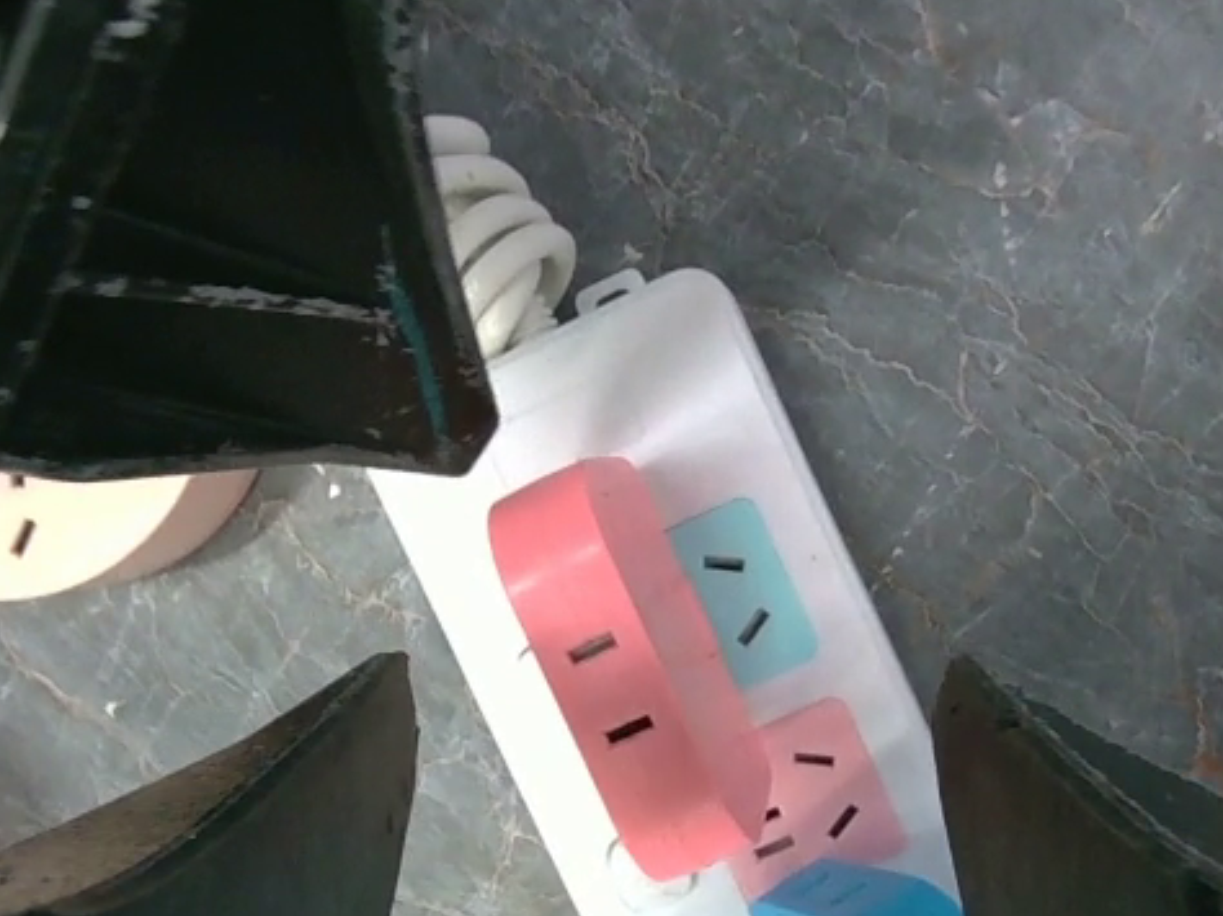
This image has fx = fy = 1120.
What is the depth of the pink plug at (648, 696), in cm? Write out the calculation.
True span ≈ 6.2 cm
Opposite edges: (547, 476), (723, 857)
Span in the image = sqrt((723 - 547)^2 + (857 - 476)^2) = 420 px
Depth = focal length * true span / span in the image = 1120 * 6.2 / 420 = 16.5 cm
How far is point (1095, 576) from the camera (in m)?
0.239
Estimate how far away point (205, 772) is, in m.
0.102
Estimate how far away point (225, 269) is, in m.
0.127
